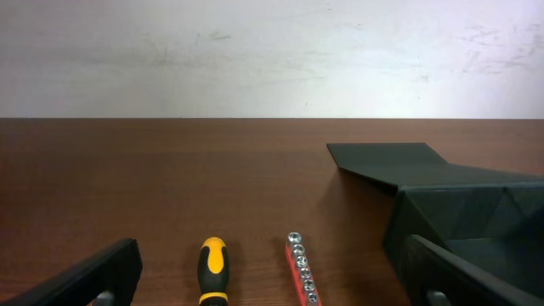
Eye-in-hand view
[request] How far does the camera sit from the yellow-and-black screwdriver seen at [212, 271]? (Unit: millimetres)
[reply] 253 mm
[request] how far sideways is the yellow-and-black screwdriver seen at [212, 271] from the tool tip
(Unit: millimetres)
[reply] Left 55 mm
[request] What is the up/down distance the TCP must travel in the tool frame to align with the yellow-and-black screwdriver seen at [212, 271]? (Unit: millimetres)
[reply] Down 137 mm
